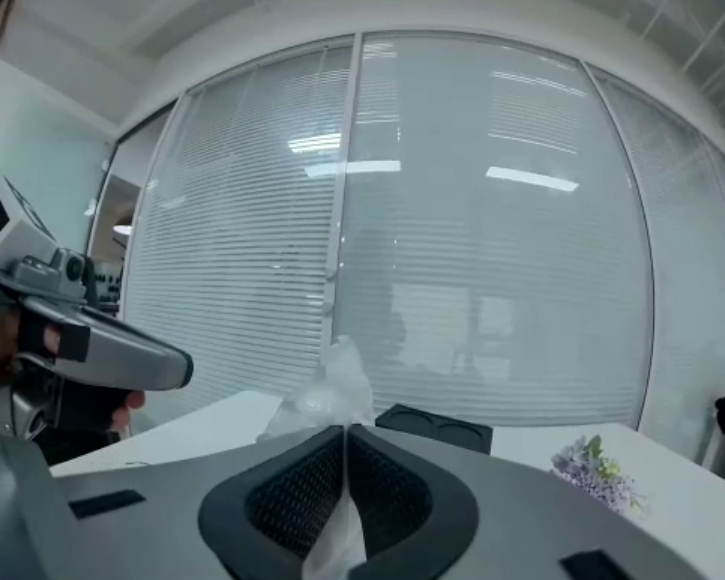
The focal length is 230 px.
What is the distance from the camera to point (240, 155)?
29.58 inches

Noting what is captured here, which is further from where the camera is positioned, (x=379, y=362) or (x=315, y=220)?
(x=315, y=220)

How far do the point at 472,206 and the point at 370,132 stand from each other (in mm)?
398

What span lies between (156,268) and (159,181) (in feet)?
1.552

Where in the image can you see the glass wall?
(506, 227)

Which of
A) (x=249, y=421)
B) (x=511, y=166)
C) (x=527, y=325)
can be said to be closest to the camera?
(x=249, y=421)

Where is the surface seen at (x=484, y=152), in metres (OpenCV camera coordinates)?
(0.366, -0.421, 0.593)

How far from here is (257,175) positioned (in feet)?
2.363

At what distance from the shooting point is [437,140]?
2.039 feet

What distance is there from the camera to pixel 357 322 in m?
0.594

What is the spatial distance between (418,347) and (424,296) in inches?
5.22

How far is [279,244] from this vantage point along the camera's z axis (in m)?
0.664

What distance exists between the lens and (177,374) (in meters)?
0.102

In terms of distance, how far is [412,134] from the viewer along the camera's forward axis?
0.638 meters

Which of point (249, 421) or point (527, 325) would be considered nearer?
point (249, 421)

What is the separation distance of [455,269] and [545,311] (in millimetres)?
276

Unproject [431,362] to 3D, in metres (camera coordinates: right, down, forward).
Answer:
(0.179, 0.185, 0.549)

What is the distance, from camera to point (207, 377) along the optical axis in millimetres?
648
